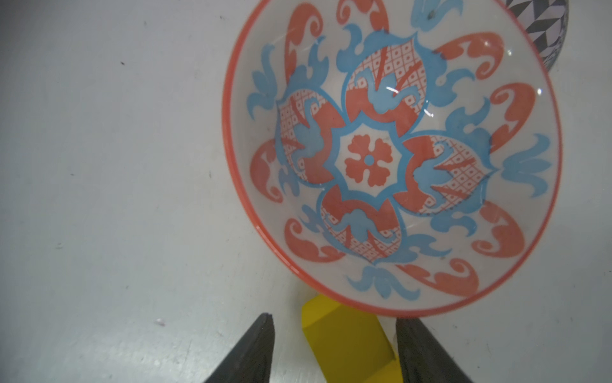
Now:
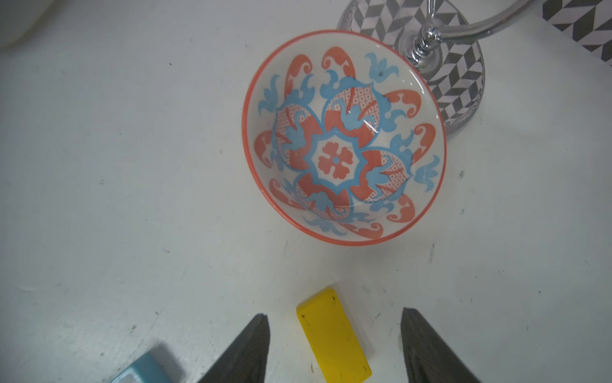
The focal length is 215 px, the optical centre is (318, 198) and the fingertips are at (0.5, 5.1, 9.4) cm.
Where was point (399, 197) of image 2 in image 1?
[481, 207]
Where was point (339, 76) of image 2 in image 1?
[364, 32]
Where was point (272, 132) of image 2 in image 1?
[276, 140]
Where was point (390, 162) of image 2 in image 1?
[449, 151]
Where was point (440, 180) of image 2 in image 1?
[558, 175]
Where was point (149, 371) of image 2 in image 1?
out of view
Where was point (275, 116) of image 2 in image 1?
[277, 115]
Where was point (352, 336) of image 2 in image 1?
out of view
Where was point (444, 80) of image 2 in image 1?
[526, 9]
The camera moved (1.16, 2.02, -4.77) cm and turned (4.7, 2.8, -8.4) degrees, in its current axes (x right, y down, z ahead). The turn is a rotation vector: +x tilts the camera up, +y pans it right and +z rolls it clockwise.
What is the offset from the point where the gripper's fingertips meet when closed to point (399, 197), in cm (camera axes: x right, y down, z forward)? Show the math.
Same point in image 1: (481, 207)
Lens distortion: small
Without the rotation = (481, 207) rotated by (-4.7, -2.8, 8.4) degrees = (463, 247)
Disparity in x = 463 - 399 = 64 px
Pixels from centre = 463 - 318 = 145 px
Depth = (focal length * move right - pixels from centre * move ahead) / disparity = (215 * 1.16 - 145 * (-4.77)) / 64 = (249.4 - (-691.65)) / 64 = 941.05 / 64 = 14.7 cm
Right of the camera = (x - centre x) * depth / focal length = (399 - 318) * 14.7 / 215 = 5.5 cm
Down from the camera = (y - centre y) * depth / focal length = (197 - 198) * 14.7 / 215 = -0.1 cm
From the fingertips = (right, down, depth) - fingertips = (5.5, -0.1, 14.7) - (0.5, 5.1, 9.4) = (5.0, -5.2, 5.3) cm
Between the fingers? no
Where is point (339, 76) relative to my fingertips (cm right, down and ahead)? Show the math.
Same point in image 1: (364, 32)
Lens distortion: small
Without the rotation = (364, 32) rotated by (-4.7, -2.8, 8.4) degrees = (372, 67)
Disparity in x = 372 - 339 = 33 px
Pixels from centre = 372 - 318 = 54 px
Depth = (focal length * move right - pixels from centre * move ahead) / disparity = (215 * 1.16 - 54 * (-4.77)) / 33 = (249.4 - (-257.58)) / 33 = 506.98 / 33 = 15.4 cm
Right of the camera: about 1.5 cm
Down from the camera: about -8.2 cm
From the fingertips = (right, down, depth) - fingertips = (1.5, -8.2, 15.4) - (0.5, 5.1, 9.4) = (1.0, -13.3, 6.0) cm
Between the fingers? no
